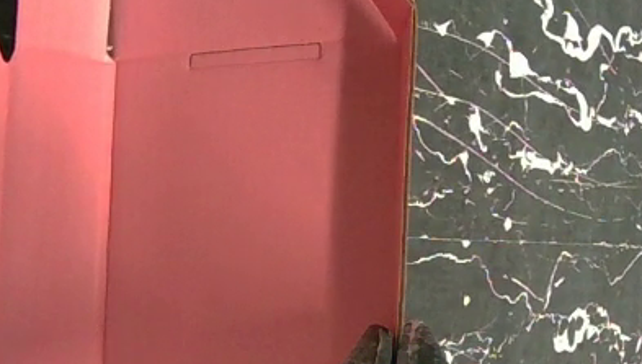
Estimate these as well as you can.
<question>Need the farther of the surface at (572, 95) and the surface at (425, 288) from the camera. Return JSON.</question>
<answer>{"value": "surface at (572, 95)"}</answer>
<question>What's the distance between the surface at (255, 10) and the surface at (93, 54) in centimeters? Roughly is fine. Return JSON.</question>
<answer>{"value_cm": 5}</answer>
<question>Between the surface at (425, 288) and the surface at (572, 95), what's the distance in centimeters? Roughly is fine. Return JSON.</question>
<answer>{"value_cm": 16}</answer>
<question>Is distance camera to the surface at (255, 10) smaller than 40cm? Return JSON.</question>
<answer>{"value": true}</answer>
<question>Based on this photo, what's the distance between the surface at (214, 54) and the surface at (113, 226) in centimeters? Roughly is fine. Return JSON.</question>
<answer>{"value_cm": 5}</answer>
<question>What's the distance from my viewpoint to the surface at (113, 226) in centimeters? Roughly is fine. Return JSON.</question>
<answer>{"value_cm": 19}</answer>
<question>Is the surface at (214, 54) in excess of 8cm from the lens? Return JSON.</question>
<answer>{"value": true}</answer>
